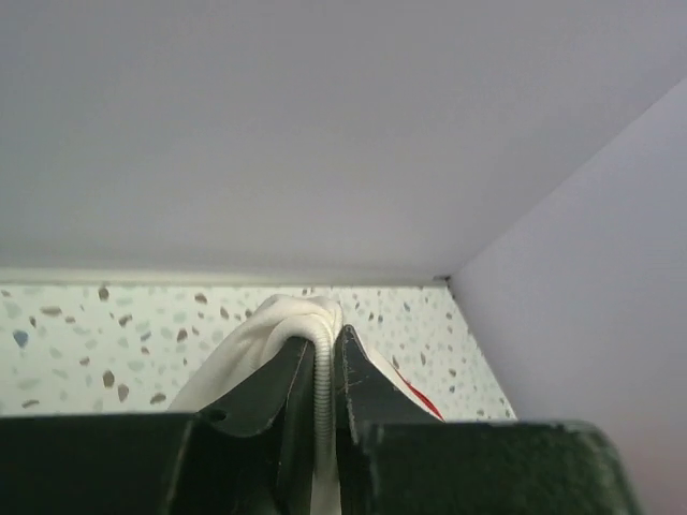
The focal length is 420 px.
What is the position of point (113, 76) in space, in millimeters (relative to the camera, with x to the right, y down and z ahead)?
(-216, -168, 377)

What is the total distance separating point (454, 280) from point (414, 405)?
100.2cm

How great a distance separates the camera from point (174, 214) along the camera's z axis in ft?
1.777

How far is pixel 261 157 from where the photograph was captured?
20.27 inches

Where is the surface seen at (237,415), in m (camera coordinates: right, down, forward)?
(-0.019, 0.027, 0.072)

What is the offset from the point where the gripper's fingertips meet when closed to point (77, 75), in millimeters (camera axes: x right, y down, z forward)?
(-233, -188, 218)

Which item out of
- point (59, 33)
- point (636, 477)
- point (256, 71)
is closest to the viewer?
point (59, 33)

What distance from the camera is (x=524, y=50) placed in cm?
52.0

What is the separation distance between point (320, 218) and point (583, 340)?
0.562m

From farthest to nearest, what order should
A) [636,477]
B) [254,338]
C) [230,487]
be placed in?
[636,477] → [254,338] → [230,487]

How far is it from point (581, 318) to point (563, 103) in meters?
0.412

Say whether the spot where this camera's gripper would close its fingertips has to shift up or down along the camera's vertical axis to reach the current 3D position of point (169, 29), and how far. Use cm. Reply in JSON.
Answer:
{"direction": "up", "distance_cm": 22.6}

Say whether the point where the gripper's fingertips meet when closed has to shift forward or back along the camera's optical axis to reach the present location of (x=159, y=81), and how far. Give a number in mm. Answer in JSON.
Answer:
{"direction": "forward", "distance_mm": 247}

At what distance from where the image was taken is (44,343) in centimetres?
47.7

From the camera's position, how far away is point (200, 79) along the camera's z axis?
0.408 m

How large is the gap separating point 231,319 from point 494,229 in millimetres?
584

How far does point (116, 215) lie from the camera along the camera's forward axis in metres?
0.510

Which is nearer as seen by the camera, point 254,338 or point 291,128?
point 254,338

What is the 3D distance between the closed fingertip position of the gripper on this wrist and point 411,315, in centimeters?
73.5

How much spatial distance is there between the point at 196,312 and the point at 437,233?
0.475m

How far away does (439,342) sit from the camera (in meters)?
0.862

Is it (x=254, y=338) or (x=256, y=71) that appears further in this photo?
(x=256, y=71)

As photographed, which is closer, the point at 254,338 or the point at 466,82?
the point at 254,338

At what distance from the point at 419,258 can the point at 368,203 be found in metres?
0.266

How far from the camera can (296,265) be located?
0.744m

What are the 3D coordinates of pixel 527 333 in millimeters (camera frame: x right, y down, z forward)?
(379, 154, 891)

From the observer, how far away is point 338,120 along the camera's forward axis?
1.673 feet
